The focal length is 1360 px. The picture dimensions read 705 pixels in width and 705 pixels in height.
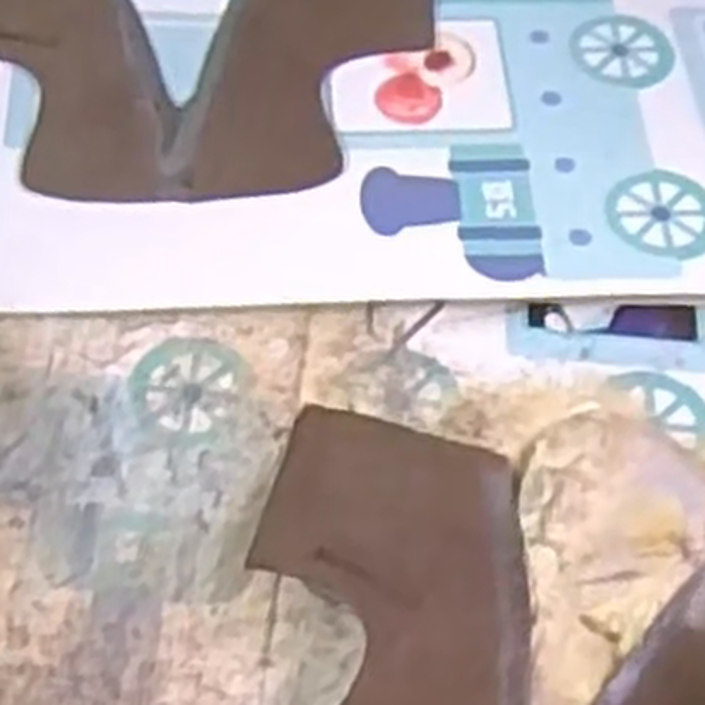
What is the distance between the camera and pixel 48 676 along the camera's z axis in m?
0.394

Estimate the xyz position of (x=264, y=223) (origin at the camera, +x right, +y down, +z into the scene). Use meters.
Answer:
(-0.031, -0.046, 0.477)

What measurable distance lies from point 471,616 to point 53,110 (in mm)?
244

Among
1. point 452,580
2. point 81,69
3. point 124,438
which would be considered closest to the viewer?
point 452,580

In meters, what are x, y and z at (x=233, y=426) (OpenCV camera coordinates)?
(-0.039, 0.024, 0.442)

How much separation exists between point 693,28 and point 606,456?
0.666ft

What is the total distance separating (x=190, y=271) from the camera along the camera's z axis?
18.50 inches

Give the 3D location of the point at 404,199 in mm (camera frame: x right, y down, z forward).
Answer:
(18, -55, 482)

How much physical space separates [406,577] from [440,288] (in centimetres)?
11.5

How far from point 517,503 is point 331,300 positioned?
99mm

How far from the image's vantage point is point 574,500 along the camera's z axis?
1.377 feet

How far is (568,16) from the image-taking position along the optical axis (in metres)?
0.541

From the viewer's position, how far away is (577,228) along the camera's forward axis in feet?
1.554

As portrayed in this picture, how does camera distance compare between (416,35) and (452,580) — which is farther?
(416,35)

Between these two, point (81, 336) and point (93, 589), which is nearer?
point (93, 589)

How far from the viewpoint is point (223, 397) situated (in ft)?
1.469

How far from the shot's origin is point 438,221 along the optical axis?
0.477 metres

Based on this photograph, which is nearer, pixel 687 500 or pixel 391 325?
pixel 687 500

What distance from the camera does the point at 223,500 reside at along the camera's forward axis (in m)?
0.427

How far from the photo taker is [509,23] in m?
0.536

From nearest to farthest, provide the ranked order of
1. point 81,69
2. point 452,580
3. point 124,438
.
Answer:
point 452,580
point 124,438
point 81,69

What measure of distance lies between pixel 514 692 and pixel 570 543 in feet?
0.176

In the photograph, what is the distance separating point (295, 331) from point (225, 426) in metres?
0.044
